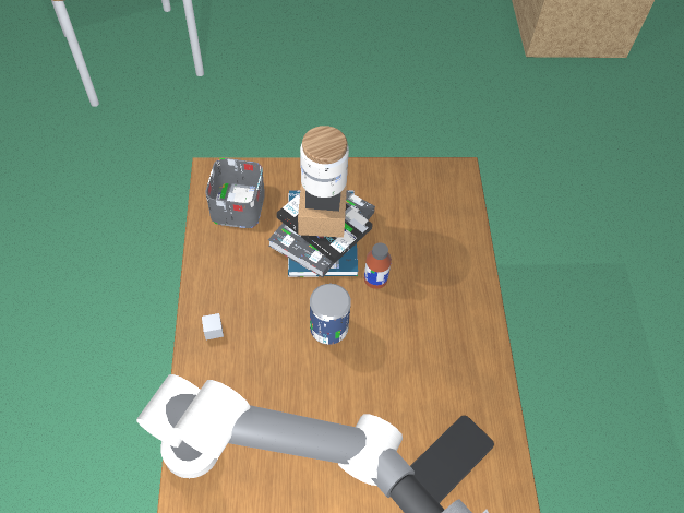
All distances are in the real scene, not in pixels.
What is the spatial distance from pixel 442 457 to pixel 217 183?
0.723 meters

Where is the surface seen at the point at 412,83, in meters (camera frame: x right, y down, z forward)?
(0.258, -0.630, 2.577)

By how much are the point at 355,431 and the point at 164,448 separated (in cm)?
35.0

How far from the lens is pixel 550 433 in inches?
74.39

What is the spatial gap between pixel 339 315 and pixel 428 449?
0.278m

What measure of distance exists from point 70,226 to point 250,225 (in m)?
0.967

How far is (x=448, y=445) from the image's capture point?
123.6cm

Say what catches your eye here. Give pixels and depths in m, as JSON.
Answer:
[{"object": "phone", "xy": [452, 457], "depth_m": 1.225}, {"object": "bottle", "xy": [378, 266], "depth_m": 1.344}, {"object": "can", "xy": [330, 313], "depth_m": 1.252}, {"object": "cube", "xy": [212, 326], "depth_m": 1.315}]

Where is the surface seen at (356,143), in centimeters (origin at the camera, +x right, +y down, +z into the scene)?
(4.8, -38.5, 241.2)

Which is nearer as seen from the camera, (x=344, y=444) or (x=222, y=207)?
(x=344, y=444)

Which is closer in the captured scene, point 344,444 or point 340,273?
point 344,444

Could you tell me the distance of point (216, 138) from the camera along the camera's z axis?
7.878ft

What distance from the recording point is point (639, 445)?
1.881m

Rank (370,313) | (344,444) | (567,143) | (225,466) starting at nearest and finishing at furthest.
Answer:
1. (344,444)
2. (225,466)
3. (370,313)
4. (567,143)

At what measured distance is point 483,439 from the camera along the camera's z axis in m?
1.244

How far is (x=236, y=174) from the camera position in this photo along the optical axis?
1.500m

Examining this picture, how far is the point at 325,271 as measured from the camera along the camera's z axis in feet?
4.564

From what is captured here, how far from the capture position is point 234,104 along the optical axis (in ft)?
8.162
